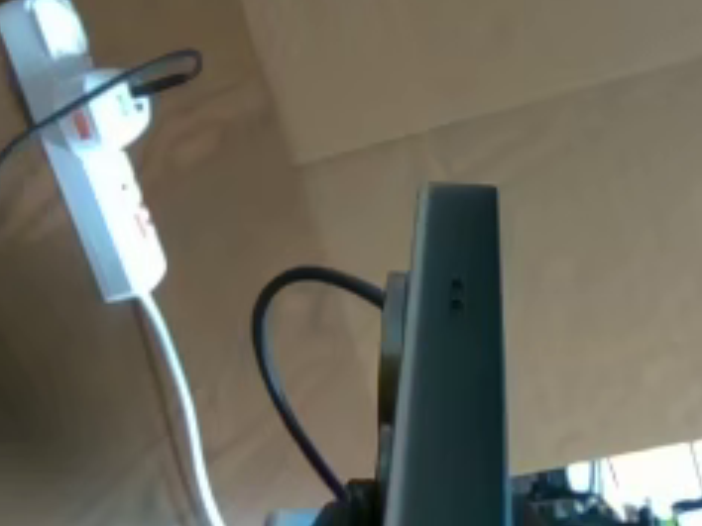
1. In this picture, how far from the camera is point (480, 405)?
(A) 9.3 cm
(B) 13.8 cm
(A)
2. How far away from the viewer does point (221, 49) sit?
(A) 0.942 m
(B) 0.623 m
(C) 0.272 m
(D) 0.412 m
(A)
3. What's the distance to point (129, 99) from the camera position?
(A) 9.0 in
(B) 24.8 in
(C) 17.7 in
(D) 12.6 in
(B)
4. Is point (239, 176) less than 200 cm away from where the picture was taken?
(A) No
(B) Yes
(B)
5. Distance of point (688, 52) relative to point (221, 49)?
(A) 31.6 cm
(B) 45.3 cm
(B)
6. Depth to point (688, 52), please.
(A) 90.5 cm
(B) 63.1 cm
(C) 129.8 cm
(A)
